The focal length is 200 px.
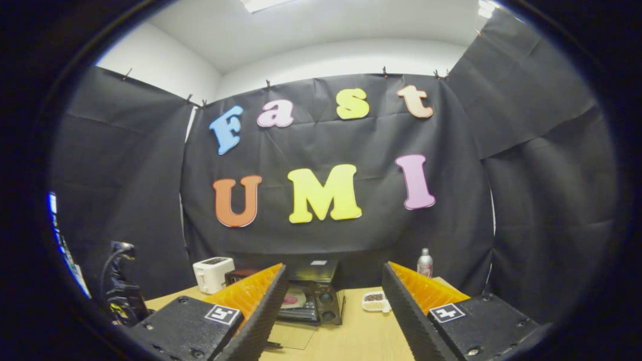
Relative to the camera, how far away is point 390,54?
1.315 metres

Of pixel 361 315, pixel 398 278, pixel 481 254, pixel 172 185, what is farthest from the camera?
pixel 172 185

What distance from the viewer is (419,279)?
0.104m

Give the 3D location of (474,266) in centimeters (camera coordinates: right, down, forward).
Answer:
(80.8, 50.1, 66.7)

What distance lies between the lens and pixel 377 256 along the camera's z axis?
0.804 m

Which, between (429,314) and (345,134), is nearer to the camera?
(429,314)

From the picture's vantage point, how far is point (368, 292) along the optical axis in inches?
25.02

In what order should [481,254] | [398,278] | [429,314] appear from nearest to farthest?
[429,314] < [398,278] < [481,254]

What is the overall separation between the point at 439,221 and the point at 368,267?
432 millimetres

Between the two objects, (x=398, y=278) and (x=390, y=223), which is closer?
(x=398, y=278)

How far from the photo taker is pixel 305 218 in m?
0.910

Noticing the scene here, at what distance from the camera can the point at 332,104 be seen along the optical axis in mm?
1016

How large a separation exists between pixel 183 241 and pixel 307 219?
2.585ft

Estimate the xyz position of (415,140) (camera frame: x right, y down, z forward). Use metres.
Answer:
(0.479, -0.240, 0.885)

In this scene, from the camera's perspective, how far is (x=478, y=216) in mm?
723

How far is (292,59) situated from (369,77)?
974mm

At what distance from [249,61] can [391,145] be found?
1.934 m

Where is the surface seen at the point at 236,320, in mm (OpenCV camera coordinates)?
(-42, 73, 60)

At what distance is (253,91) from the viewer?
1.129m

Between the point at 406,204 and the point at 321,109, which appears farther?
the point at 321,109

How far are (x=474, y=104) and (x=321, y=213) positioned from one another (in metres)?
1.095

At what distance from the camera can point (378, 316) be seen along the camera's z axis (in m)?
0.430

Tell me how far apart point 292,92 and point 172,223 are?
3.782 feet
